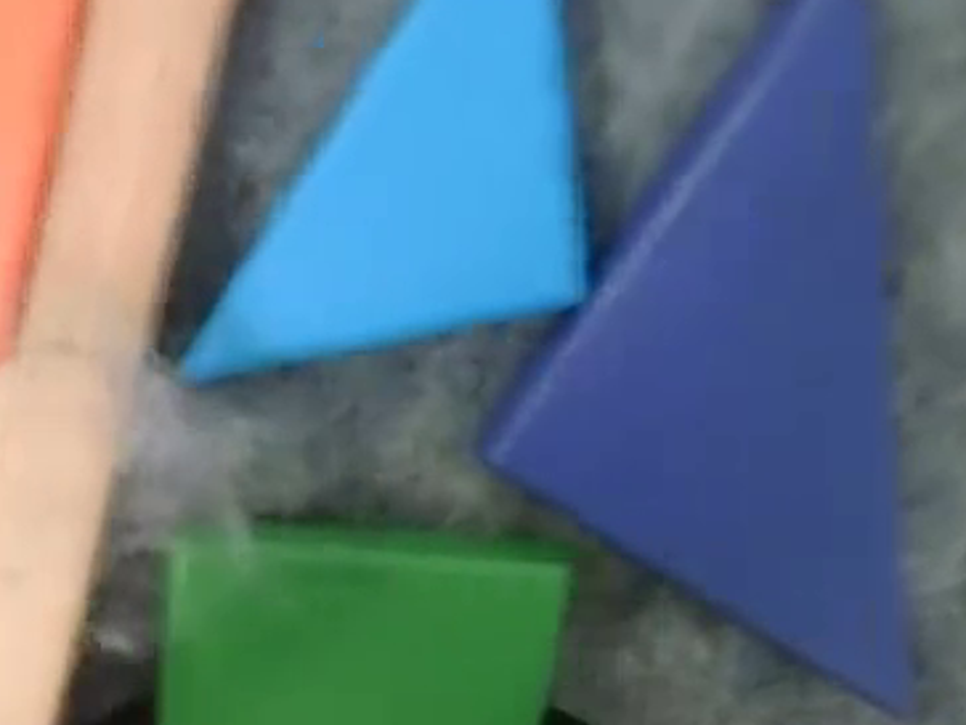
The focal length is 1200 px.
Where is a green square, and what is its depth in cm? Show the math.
Position in the image: (364, 710)
Opposite edges: (159, 698), (543, 722)
Span in pixels = √((543 - 159)² + (722 - 698)²) = 385 px
Actual span ≈ 3.5 cm
Depth = focal length × actual span / span in pixels = 1200 × 3.5 / 385 = 10.9 cm
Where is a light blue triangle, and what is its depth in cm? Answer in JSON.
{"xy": [431, 173], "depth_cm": 9.3}
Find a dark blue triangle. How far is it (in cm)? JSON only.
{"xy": [736, 426], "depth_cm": 10.0}
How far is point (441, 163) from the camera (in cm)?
9.3
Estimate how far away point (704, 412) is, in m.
0.100
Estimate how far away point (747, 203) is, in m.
0.094
